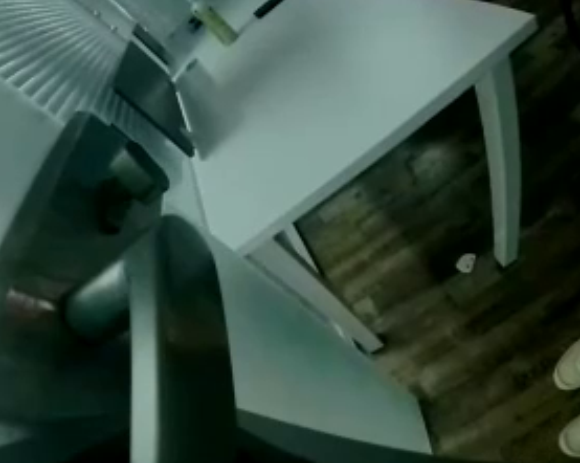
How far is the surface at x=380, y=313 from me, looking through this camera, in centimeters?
The distance from the camera to the surface at x=380, y=313 is 105.6 cm.
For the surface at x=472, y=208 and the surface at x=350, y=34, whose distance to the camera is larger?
Comparing the surface at x=472, y=208 with the surface at x=350, y=34, the object at greater depth is the surface at x=472, y=208.
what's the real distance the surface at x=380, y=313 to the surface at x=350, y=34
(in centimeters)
The real-world distance between the surface at x=380, y=313 and the surface at x=350, y=34 is approximately 81.0 cm.
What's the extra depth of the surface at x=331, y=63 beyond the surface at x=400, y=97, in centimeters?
The distance from the camera to the surface at x=331, y=63 exceeds that to the surface at x=400, y=97 by 13.6 cm.
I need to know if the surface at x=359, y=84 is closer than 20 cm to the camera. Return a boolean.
false
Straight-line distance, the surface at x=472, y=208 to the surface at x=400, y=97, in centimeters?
As the crow flies, the surface at x=472, y=208 to the surface at x=400, y=97 is 79.0 cm.
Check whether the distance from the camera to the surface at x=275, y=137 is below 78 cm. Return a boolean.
true
